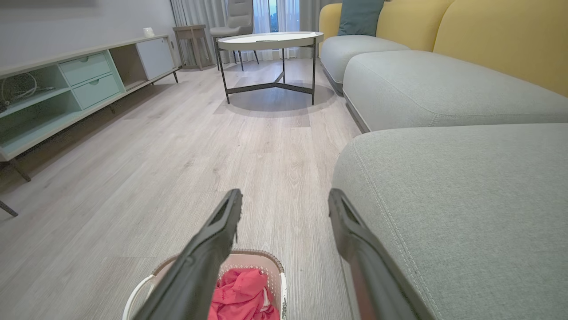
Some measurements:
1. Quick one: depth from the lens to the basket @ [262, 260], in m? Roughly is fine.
0.50 m
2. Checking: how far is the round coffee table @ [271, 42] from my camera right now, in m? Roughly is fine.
1.52 m
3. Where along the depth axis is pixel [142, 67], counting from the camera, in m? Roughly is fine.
1.99 m
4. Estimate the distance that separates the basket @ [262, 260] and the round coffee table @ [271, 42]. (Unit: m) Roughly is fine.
1.46 m
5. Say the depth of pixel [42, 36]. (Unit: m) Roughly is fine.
1.60 m
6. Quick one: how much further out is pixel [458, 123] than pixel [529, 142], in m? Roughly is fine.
0.20 m
